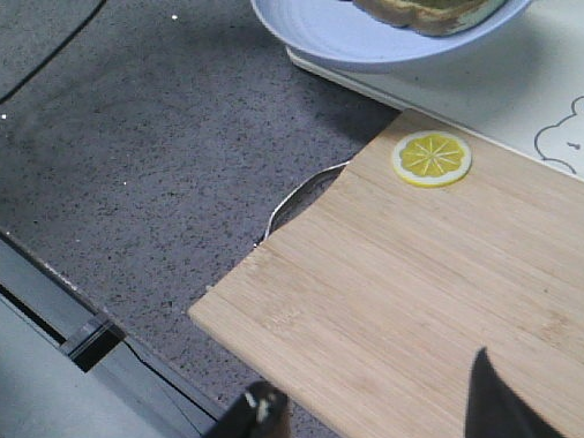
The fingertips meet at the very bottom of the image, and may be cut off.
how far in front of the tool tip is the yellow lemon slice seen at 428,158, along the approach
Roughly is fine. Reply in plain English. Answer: Approximately 320 millimeters.
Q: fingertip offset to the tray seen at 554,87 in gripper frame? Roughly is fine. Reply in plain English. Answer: To get to the tray seen at 554,87: 157 millimeters right, 41 millimeters up and 409 millimeters forward.
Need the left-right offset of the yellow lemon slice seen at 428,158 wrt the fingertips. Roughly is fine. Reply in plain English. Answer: Maybe 43 millimeters right.
